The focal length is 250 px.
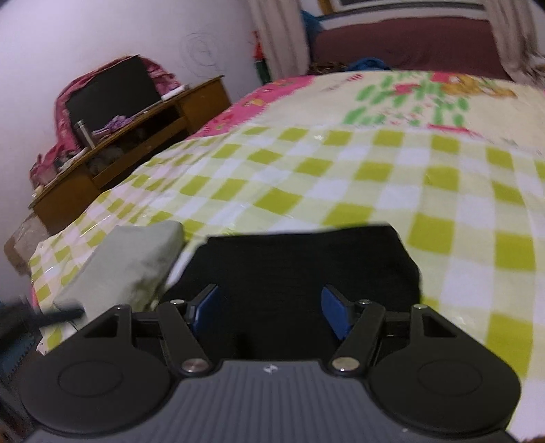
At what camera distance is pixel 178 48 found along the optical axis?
1.61 m

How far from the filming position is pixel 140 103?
1.40 metres

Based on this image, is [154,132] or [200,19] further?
[200,19]

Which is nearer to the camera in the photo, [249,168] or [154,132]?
[249,168]

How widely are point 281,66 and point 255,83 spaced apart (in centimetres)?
34.2

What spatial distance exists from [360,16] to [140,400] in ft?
7.96

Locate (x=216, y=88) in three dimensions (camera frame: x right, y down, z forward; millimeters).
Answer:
(-353, -847, 1443)

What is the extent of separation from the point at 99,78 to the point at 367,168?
5.538ft

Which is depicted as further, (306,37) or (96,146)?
(306,37)

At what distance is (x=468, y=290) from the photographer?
0.18m

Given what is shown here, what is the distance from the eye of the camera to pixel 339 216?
323mm

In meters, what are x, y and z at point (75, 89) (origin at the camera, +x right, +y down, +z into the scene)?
(-1.197, -0.820, 1.058)

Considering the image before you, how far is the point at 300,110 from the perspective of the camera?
2.285 ft

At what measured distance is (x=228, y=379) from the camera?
4.7 centimetres

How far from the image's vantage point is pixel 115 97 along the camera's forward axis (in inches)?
49.68

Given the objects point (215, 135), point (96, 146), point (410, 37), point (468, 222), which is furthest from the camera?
point (410, 37)

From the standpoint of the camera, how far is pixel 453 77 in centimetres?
64.8

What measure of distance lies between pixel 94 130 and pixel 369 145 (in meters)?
1.51

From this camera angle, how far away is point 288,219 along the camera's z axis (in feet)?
1.12

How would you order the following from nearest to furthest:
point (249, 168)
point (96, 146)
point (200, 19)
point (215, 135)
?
1. point (249, 168)
2. point (215, 135)
3. point (96, 146)
4. point (200, 19)

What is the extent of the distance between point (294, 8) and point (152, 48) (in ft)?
4.09

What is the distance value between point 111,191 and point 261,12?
7.056 ft

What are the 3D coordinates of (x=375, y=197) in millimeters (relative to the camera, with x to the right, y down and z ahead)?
(140, -34, 329)
